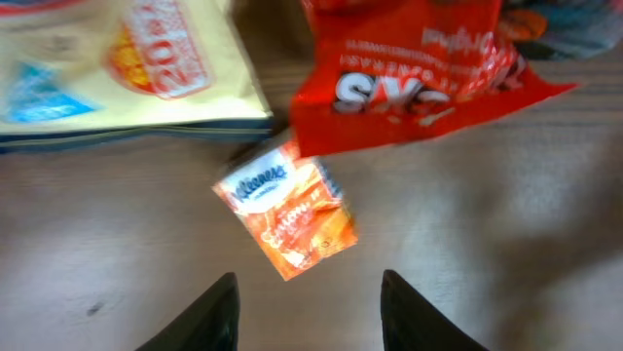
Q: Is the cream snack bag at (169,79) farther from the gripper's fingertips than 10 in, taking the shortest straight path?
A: No
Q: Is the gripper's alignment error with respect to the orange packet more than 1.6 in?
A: No
